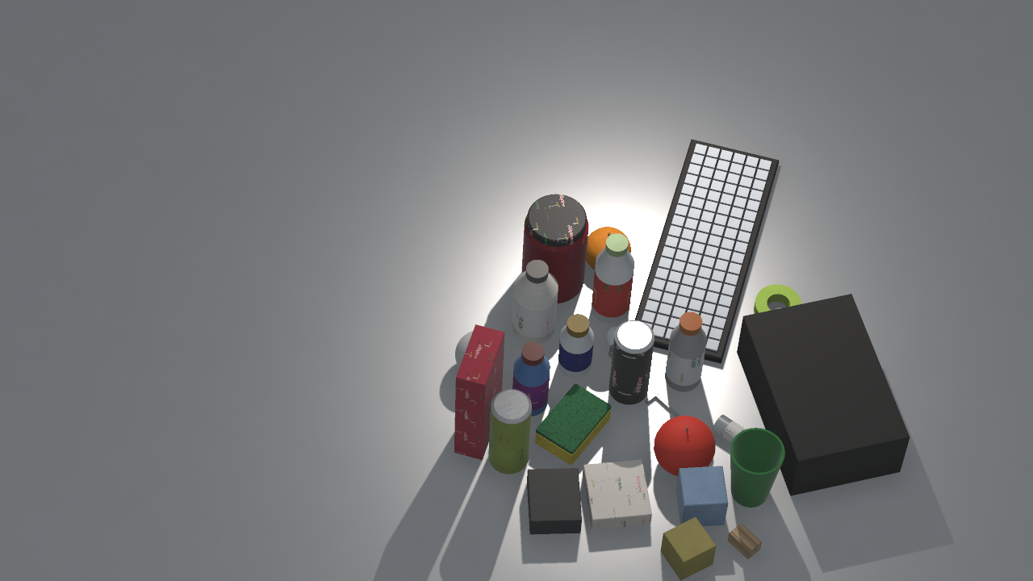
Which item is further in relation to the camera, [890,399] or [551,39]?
[551,39]

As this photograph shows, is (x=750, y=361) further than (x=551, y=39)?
No

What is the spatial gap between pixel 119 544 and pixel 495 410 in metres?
0.517

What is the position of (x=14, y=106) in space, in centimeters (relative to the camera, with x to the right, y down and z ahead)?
(-72.4, -26.6, 395.2)

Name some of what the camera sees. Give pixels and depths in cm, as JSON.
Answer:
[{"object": "box", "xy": [554, 501], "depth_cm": 356.2}, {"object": "keyboard", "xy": [707, 243], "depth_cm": 383.2}]

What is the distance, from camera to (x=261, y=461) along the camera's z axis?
362.3 centimetres

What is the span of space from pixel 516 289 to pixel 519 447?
0.232 metres

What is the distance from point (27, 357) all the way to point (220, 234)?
0.325m

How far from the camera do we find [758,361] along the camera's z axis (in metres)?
3.642

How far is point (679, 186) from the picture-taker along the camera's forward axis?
388.7 cm

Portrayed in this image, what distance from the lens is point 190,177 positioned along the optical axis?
153.08 inches

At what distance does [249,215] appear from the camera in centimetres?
385.2

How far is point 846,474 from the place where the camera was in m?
3.610

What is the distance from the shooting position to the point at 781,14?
4.095 m

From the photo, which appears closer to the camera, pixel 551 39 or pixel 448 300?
pixel 448 300

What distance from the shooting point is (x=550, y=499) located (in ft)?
11.690

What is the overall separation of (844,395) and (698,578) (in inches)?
12.30

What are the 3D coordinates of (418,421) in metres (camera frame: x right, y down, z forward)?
(-0.131, 0.176, 3.666)
